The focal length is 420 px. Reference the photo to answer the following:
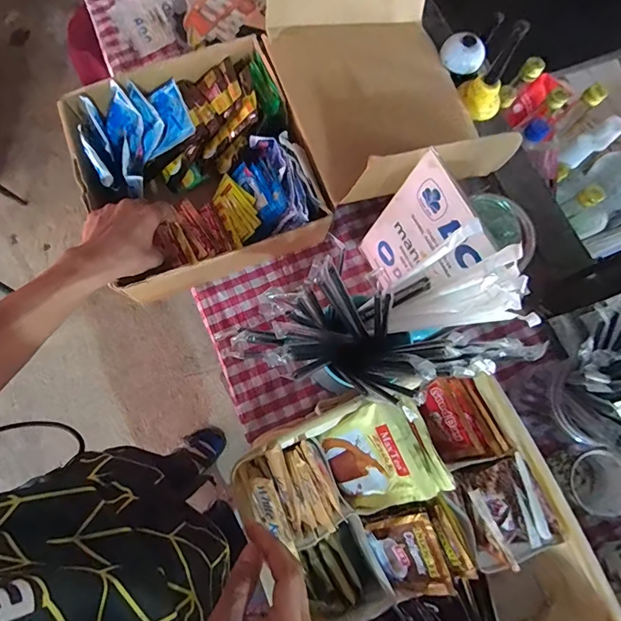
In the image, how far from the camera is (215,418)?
1.308 metres

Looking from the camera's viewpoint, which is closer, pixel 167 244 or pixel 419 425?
pixel 419 425

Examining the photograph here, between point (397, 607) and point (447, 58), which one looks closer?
point (397, 607)

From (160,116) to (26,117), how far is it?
152.9 cm

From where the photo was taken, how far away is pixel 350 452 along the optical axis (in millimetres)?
438

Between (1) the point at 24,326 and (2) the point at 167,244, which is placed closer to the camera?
(1) the point at 24,326

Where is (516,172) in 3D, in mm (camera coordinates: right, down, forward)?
(266, -182, 582)

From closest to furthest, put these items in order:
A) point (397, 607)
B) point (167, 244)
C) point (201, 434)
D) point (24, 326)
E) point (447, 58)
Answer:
1. point (24, 326)
2. point (397, 607)
3. point (167, 244)
4. point (447, 58)
5. point (201, 434)

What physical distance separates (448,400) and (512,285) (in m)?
0.205

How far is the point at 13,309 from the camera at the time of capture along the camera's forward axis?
0.354 m

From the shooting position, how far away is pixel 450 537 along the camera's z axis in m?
0.423

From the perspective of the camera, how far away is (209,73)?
54.6 centimetres

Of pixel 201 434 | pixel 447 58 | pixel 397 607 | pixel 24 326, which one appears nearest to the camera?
pixel 24 326

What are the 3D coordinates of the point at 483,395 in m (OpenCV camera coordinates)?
(0.175, 0.087, 0.457)

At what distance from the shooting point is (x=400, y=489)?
16.04 inches

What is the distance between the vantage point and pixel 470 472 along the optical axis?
462 millimetres

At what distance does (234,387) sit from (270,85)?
0.388 meters

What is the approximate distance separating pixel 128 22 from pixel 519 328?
735 mm

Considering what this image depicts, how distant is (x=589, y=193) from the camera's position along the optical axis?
648mm

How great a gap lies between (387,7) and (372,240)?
324mm

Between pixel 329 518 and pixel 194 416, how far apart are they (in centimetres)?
98.4

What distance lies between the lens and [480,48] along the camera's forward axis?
1.965ft

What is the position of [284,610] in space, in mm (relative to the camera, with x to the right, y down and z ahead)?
(-19, 199, 283)
